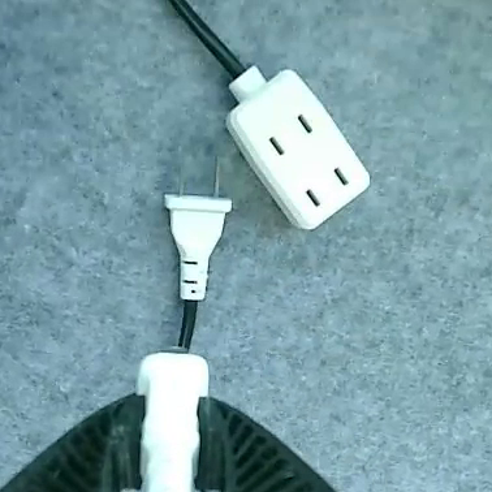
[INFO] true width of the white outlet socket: 3.1 centimetres
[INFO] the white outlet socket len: 5.7 centimetres
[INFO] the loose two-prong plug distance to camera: 21.4 centimetres
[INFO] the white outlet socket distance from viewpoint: 20.2 centimetres
